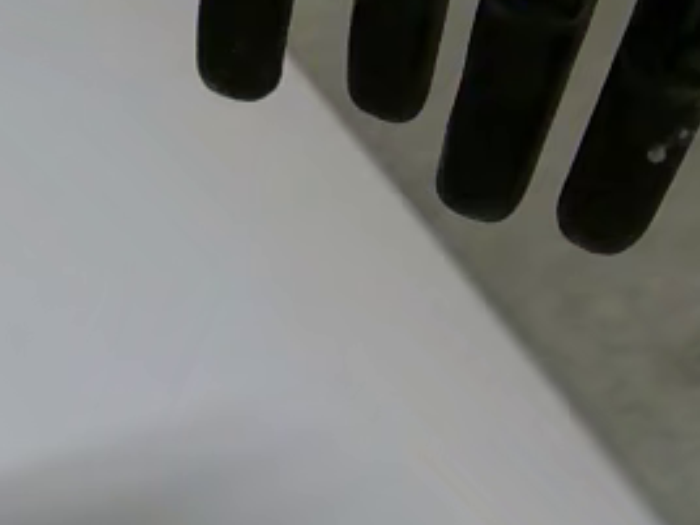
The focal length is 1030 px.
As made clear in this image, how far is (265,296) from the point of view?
0.475 metres

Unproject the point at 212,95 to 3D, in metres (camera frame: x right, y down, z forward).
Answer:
(-0.077, -0.091, 0.580)

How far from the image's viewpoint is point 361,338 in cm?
50.6

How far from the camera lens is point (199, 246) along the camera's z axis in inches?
18.51

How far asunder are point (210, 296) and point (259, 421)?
66 mm

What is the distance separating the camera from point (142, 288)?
16.57 inches

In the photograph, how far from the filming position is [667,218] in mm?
570

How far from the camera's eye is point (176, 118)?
21.16 inches

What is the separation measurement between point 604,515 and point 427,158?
0.773 ft

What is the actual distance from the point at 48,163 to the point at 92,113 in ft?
0.189

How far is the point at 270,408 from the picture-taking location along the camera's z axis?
420 mm

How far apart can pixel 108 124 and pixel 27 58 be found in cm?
4.8

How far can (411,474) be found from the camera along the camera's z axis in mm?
452

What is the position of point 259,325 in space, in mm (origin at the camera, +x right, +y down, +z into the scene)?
(-40, 28, 458)

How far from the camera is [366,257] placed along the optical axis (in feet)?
1.859

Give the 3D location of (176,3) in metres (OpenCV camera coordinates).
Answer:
(-0.105, -0.154, 0.633)

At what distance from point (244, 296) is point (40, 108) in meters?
0.126
